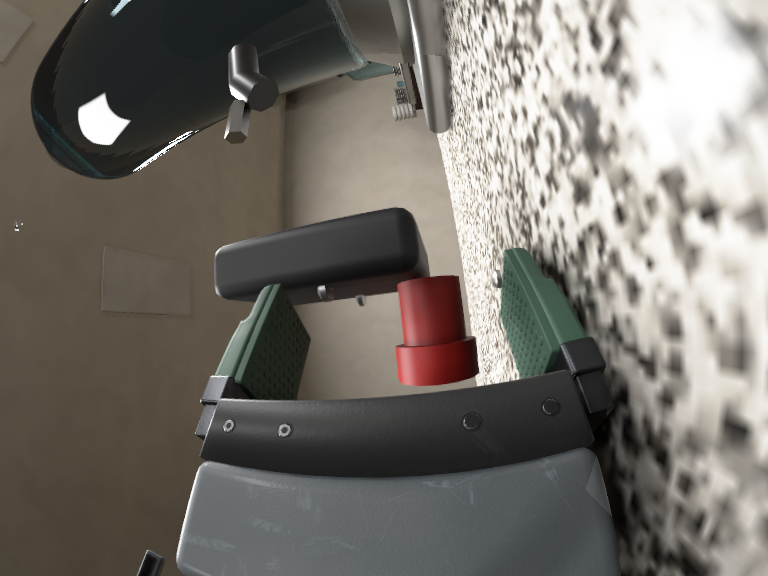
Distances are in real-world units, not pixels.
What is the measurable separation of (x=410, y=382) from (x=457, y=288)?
53 millimetres

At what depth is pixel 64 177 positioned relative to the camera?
1018 millimetres

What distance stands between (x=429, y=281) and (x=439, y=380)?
0.05 m

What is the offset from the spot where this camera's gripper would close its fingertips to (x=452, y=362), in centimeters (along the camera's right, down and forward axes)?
(2.7, 3.0, 0.4)

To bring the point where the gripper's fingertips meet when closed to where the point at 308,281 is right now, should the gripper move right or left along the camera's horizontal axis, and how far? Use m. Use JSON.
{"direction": "left", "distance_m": 0.039}

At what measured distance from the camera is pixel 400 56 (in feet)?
0.73

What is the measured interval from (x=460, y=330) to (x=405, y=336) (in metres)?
0.03

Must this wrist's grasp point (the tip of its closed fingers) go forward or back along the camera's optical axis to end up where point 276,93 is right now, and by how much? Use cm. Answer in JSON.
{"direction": "forward", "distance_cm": 4.0}

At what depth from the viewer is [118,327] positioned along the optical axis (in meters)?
1.47

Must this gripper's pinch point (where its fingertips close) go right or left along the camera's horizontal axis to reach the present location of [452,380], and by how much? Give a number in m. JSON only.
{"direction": "right", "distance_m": 0.027}

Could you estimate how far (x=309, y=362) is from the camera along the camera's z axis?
3796 mm

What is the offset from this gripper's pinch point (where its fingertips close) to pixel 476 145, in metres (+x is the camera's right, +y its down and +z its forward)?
(0.064, -0.112, 0.067)

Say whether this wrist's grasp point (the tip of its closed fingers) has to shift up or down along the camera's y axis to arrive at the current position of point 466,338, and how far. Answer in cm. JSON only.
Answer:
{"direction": "down", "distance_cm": 2.1}

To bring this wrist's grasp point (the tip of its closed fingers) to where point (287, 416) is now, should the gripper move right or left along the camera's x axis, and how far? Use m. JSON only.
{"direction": "left", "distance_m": 0.029}

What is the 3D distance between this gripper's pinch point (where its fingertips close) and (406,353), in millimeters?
30

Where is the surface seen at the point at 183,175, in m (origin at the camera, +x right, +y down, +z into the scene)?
(-1.859, -1.043, 2.198)

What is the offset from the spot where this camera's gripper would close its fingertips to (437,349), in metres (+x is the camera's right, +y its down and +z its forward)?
(0.020, 0.023, 0.004)

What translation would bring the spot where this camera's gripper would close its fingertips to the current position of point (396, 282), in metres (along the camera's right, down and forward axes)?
(0.001, -0.008, 0.020)

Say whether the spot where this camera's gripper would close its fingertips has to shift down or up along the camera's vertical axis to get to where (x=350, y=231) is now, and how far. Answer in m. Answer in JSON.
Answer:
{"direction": "up", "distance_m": 0.029}

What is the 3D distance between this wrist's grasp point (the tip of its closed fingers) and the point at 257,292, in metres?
0.07
